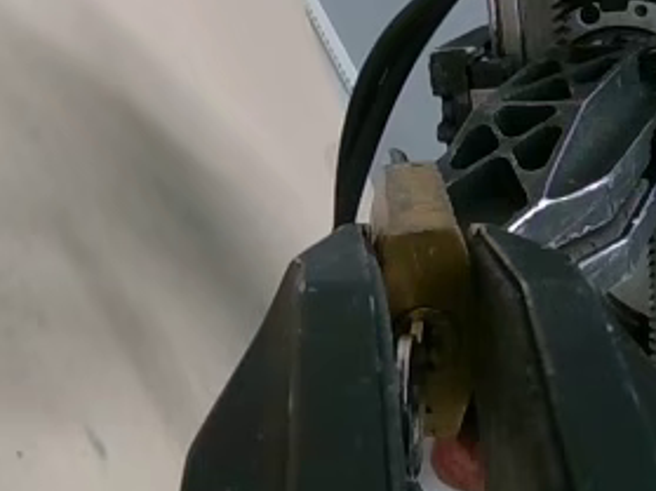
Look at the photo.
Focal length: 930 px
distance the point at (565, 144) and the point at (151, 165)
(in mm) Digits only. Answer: 199
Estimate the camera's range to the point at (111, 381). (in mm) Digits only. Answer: 238
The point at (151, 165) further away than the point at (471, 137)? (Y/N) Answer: Y
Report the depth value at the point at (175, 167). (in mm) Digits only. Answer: 329
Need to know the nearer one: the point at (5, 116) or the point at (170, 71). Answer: point at (5, 116)
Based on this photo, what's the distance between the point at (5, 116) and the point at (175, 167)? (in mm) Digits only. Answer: 100
